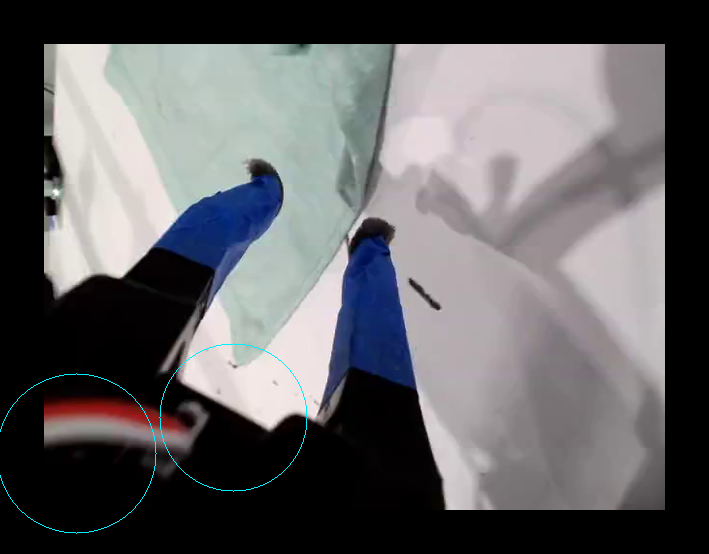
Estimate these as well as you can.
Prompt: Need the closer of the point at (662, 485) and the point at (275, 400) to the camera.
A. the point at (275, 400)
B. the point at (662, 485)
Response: B

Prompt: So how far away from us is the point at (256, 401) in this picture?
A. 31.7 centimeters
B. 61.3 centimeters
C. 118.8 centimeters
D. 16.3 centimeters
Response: A

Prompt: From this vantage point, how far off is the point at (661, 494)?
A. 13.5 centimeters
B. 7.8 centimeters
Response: A

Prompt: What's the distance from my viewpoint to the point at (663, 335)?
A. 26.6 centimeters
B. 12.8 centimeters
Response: B

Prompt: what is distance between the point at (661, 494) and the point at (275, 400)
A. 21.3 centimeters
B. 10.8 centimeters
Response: A

